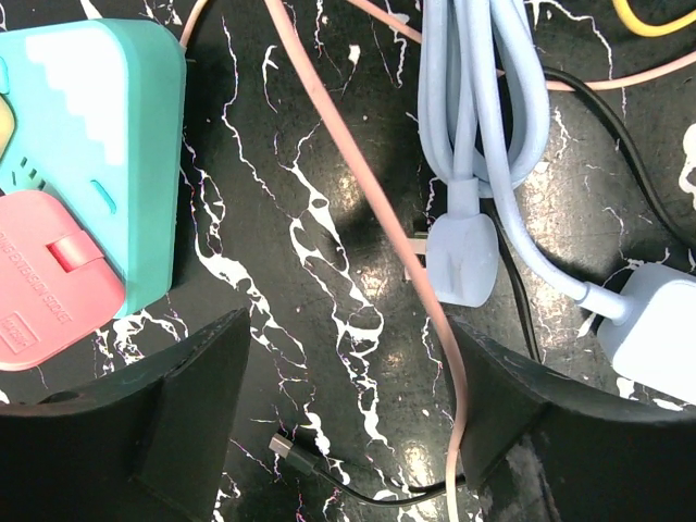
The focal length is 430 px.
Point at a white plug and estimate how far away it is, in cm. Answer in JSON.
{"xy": [650, 347], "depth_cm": 15.8}
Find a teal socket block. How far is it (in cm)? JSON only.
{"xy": [92, 87], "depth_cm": 15.8}
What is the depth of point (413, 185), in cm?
18.8
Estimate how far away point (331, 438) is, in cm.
24.2
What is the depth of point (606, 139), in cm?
16.5
